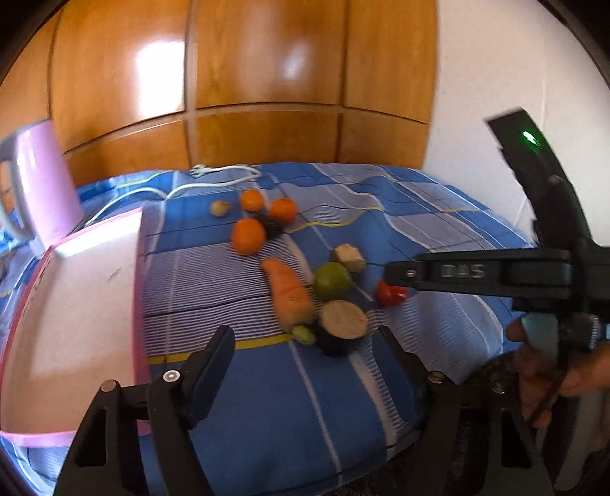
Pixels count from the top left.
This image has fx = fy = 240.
How far off is the carrot at column 288, row 295 from whoever took this picture in millimetres? No need to be exact. Spell it out.
one hundred sixty-nine millimetres

Quick one: the round cut fruit at column 343, row 324 nearer the lens than the point at column 419, row 271?
no

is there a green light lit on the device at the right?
Yes, a small green light is on near its top.

Which is closer to the camera if you compare the point at column 384, row 418 and the point at column 432, row 284?
the point at column 432, row 284

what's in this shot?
A black gripper is held over assorted fruit and vegetables on a blue cloth, with a pink-rimmed white tray and a pink jug on the left.

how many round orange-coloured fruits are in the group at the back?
There are three round orange-coloured fruits.

